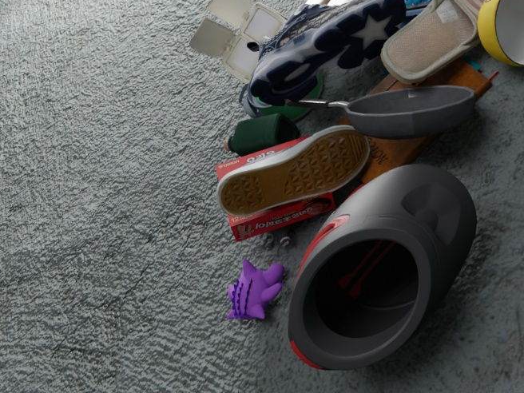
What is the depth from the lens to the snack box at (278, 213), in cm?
111.2
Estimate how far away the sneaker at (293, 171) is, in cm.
106.4
